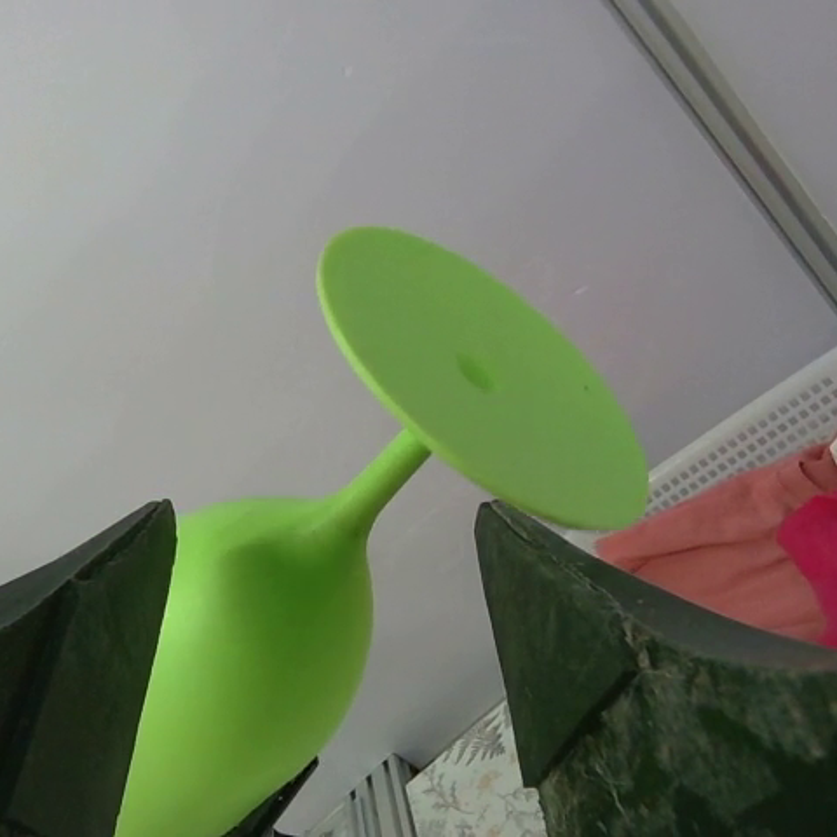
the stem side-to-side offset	0.6 centimetres right
